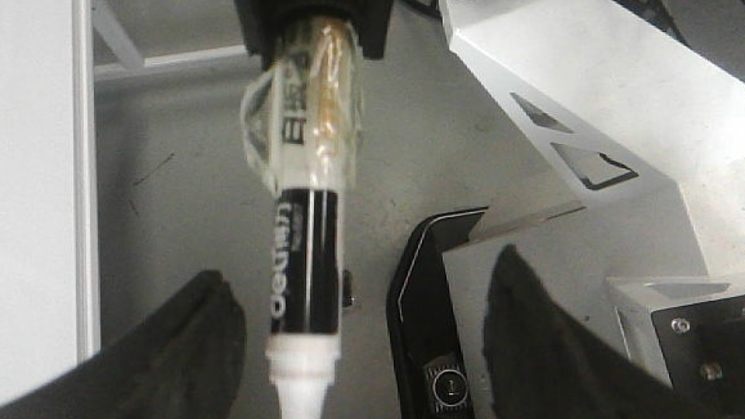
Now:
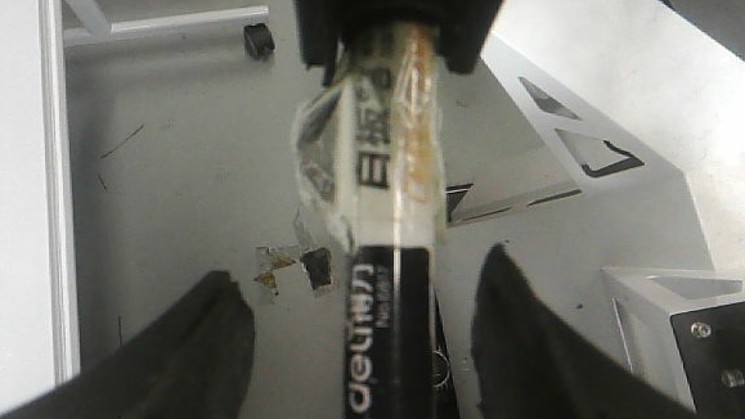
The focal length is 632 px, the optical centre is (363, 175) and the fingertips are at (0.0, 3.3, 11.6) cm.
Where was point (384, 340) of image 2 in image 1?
[298, 263]
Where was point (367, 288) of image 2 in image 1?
[286, 221]
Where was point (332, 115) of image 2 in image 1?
[268, 92]
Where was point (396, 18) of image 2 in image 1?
[314, 13]
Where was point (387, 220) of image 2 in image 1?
[303, 168]
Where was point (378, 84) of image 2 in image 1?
[299, 64]
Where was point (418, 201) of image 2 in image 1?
[329, 154]
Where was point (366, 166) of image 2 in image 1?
[288, 128]
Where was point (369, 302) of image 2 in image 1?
[287, 232]
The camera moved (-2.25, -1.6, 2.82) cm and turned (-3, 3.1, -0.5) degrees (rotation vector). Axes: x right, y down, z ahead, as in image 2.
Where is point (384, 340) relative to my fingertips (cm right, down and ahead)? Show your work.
Match in image 1: (298, 263)
Lens distortion: small
Without the rotation = (298, 263) rotated by (3, -3.1, 0.5) degrees = (263, 229)
Parallax in x = 263 - 384 = -121 px
Pixels from centre = 263 - 363 = -100 px
Depth = (focal length * move right - pixels from centre * move ahead) / parallax = (632 * (-2.25) - (-100) * 2.82) / (-121) = (-1422 - (-282)) / (-121) = -1140 / (-121) = 9.4 cm
Right of the camera = (x - centre x) * depth / focal length = (384 - 363) * 9.4 / 632 = 0.3 cm
Down from the camera = (y - centre y) * depth / focal length = (340 - 175) * 9.4 / 632 = 2.5 cm
Offset = (right, down, depth) - fingertips = (0.3, 2.5, 9.4) - (0.0, 3.3, 11.6) = (0.3, -0.8, -2.2) cm
Would the fingertips close on that exact spot? maybe
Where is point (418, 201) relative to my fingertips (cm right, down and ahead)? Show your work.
Match in image 1: (329, 154)
Lens distortion: small
Without the rotation = (329, 154) rotated by (3, -3.1, 0.5) degrees = (295, 120)
Parallax in x = 295 - 418 = -123 px
Pixels from centre = 295 - 363 = -68 px
Depth = (focal length * move right - pixels from centre * move ahead) / parallax = (632 * (-2.25) - (-68) * 2.82) / (-123) = (-1422 - (-191.76)) / (-123) = -1230.24 / (-123) = 10.0 cm
Right of the camera = (x - centre x) * depth / focal length = (418 - 363) * 10.0 / 632 = 0.9 cm
Down from the camera = (y - centre y) * depth / focal length = (201 - 175) * 10.0 / 632 = 0.4 cm
Offset = (right, down, depth) - fingertips = (0.9, 0.4, 10.0) - (0.0, 3.3, 11.6) = (0.9, -2.9, -1.6) cm
Would the fingertips close on that exact spot? no
